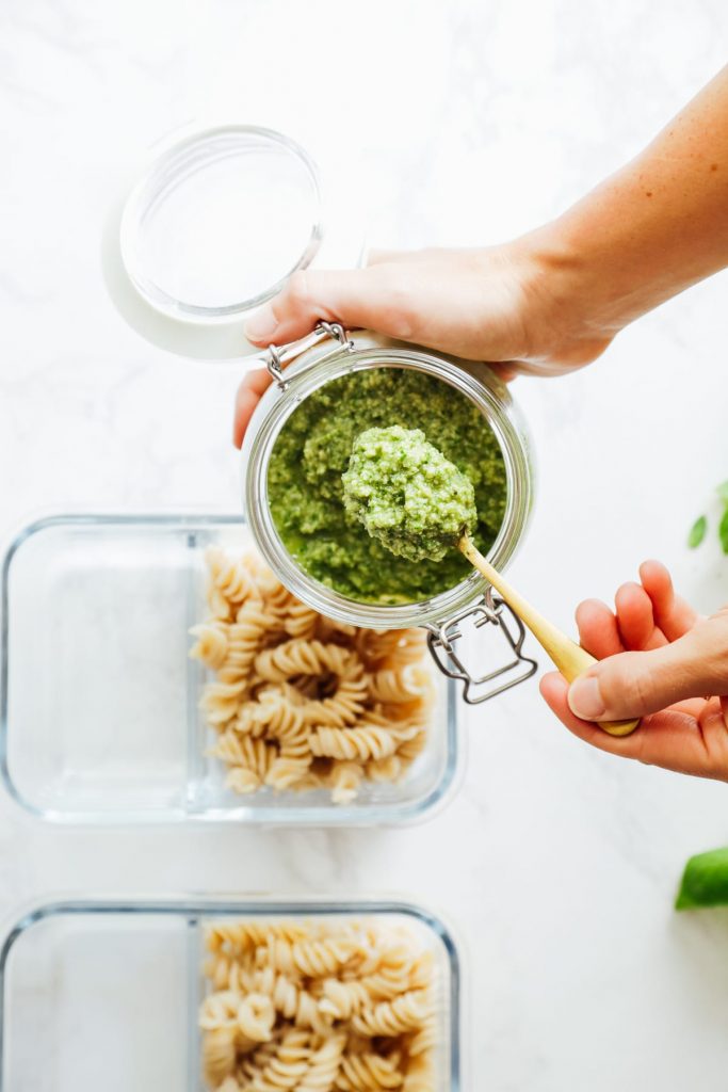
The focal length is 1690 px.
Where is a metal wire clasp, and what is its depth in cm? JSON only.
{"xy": [480, 620], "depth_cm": 61.0}
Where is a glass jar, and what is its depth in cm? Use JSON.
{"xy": [452, 601], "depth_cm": 61.2}
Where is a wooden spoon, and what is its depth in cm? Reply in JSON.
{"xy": [544, 631], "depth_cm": 58.1}
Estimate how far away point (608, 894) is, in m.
0.794
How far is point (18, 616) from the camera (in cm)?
74.9
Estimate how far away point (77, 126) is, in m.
0.788
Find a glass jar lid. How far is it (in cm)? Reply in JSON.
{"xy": [220, 237], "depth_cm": 65.3}
